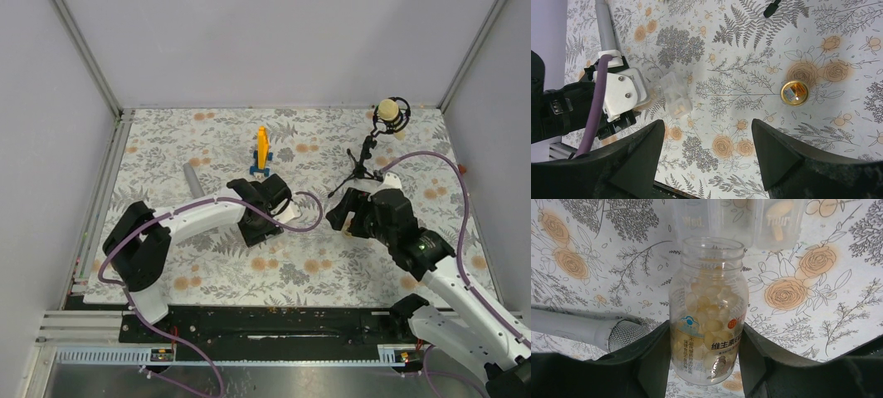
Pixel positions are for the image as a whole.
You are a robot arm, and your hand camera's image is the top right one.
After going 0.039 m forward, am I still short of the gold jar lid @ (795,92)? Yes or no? Yes.
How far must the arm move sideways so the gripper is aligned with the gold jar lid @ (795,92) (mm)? 121 right
